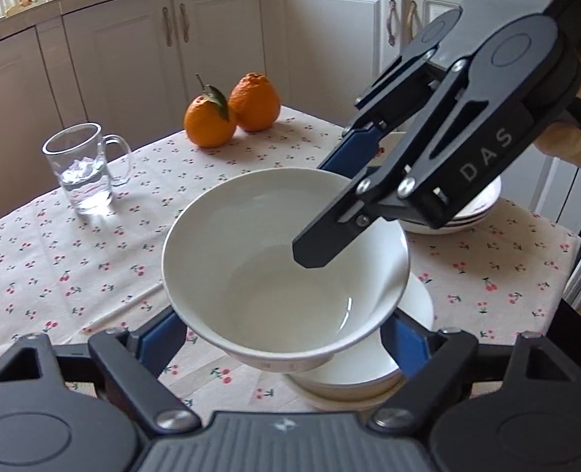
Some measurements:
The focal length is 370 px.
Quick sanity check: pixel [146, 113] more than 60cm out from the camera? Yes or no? Yes.
